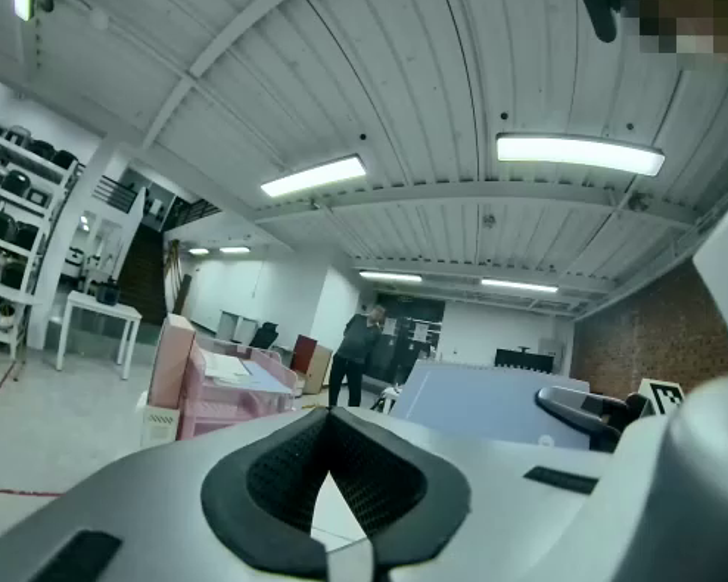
camera-to-point (x=317, y=265) distance (feet):
13.8
point (x=167, y=436) depth from viewpoint (feet):
1.1
point (x=218, y=165) range from camera (feet):
8.0
point (x=462, y=108) depth from viewpoint (feet):
4.6
